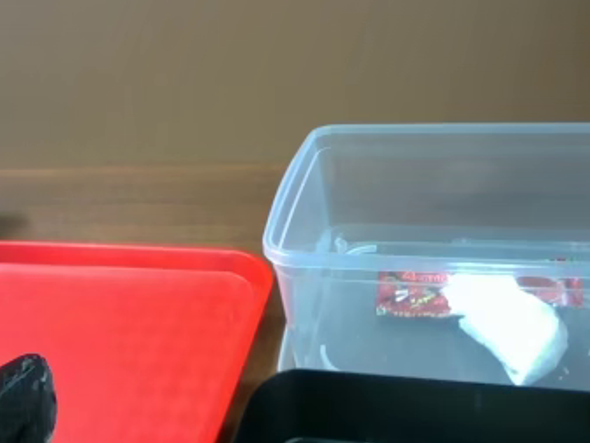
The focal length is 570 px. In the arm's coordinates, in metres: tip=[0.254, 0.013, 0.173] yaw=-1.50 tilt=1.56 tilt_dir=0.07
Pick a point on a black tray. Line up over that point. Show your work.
Black tray: at (464, 421)
Spot straight below the gripper: below the image
Gap right in the image ≈ 0.062 m
Gap up in the image ≈ 0.134 m
Image right, in the arm's axes = (cos(yaw), sin(yaw)) = (cos(-1.50), sin(-1.50)) = (0.071, -0.997)
Image up, in the arm's axes = (-sin(yaw), cos(yaw)) = (0.997, 0.071)
Move = gap right × image right + gap up × image up = 0.062 × (0.071, -0.997) + 0.134 × (0.997, 0.071) = (0.138, -0.052) m
New position = tip + move = (0.254, 0.013) + (0.138, -0.052) = (0.392, -0.039) m
Distance to move = √(0.138² + (-0.052)²) = 0.147 m
Lined up already (within 0.02 m)? 0.147 ≥ 0.02, so no
